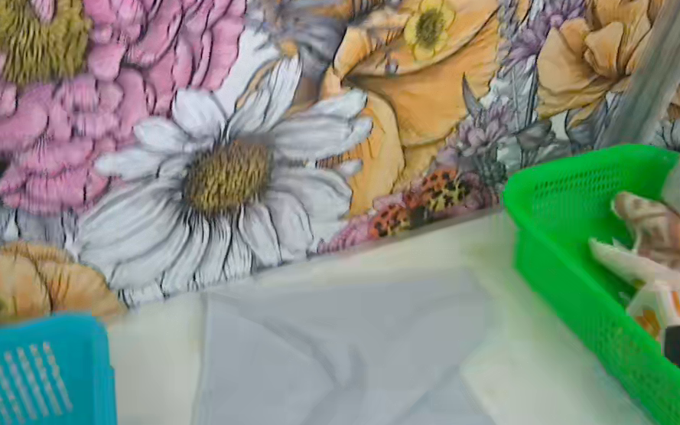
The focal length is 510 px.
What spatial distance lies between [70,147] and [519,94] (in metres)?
0.52

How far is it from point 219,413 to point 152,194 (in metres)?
0.22

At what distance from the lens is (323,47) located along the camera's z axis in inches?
20.37

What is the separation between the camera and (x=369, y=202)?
26.13 inches

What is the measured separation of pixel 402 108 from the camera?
60.1 centimetres

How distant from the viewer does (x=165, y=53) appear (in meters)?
0.45

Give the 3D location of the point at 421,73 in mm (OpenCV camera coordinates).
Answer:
(85, -140, 584)

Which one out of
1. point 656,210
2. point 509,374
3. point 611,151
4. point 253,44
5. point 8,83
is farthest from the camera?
point 611,151

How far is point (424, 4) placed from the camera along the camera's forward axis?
1.770 feet

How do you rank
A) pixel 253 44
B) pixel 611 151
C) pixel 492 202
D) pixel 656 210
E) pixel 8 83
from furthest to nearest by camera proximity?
pixel 492 202 → pixel 611 151 → pixel 656 210 → pixel 253 44 → pixel 8 83

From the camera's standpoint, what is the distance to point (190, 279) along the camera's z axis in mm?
609

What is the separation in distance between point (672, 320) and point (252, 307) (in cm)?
40.5

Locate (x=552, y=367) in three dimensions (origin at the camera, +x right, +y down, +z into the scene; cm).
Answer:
(21.8, 15.2, 55.0)

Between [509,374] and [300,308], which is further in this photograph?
[300,308]

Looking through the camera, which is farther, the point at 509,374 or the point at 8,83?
the point at 509,374

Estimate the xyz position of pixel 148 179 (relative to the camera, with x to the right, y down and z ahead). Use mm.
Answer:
(-197, -31, 513)

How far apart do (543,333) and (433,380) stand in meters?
0.14

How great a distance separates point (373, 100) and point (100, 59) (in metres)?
0.28

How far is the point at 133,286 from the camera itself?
57.9 cm

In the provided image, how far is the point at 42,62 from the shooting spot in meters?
0.41

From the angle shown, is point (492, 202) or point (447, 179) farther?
point (492, 202)

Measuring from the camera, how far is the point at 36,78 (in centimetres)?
41.9

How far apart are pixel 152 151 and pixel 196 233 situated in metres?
0.11
